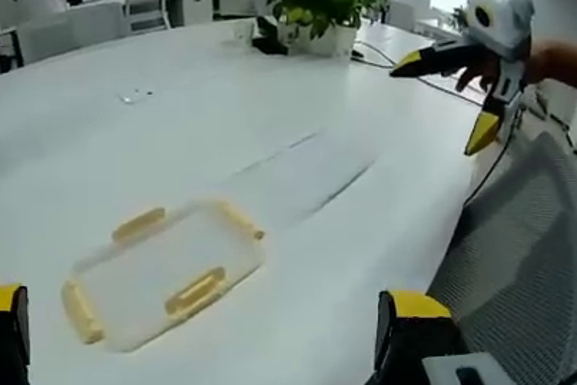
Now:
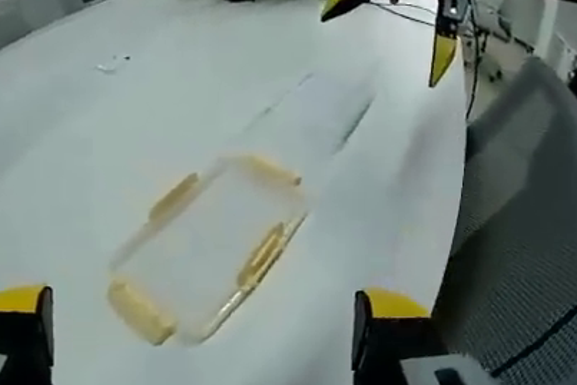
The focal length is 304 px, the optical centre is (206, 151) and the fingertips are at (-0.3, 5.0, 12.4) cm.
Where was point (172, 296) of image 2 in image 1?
[111, 307]
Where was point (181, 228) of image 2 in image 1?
[140, 253]
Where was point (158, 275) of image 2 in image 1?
[107, 287]
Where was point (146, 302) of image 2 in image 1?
[86, 305]
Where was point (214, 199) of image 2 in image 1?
[178, 235]
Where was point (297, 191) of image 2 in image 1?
[257, 243]
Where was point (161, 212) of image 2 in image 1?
[123, 236]
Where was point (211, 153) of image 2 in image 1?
[188, 194]
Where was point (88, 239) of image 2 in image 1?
[62, 244]
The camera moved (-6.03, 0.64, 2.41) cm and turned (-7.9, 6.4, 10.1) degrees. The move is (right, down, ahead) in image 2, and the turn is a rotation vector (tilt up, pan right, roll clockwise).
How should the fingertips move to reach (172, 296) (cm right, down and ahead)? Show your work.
In image 1: (111, 307)
Lens distortion: too large to triangulate
Estimated depth: about 22.4 cm
Right of the camera: about -2.8 cm
Down from the camera: about 11.6 cm
Offset = (right, down, depth) - fingertips = (-2.8, 11.6, 22.4) - (-0.3, 5.0, 12.4) = (-2.5, 6.6, 10.0) cm
Would the fingertips close on that exact spot? no
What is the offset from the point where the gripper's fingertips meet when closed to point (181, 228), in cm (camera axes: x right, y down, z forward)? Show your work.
In image 1: (140, 253)
Lens distortion: small
With the camera's turn undone = (140, 253) rotated by (7.9, -6.4, -10.1) degrees = (122, 223)
Parallax in x = 122 - 181 = -59 px
Pixels from centre = 122 - 206 = -84 px
Depth = (focal length * move right - pixels from centre * move ahead) / parallax = (304 * (-6.03) - (-84) * 2.41) / (-59) = (-1833.12 - (-202.44)) / (-59) = -1630.68 / (-59) = 27.6 cm
Right of the camera: about -2.4 cm
Down from the camera: about 7.1 cm
Offset = (right, down, depth) - fingertips = (-2.4, 7.1, 27.6) - (-0.3, 5.0, 12.4) = (-2.1, 2.1, 15.2) cm
Would the fingertips close on that exact spot? no
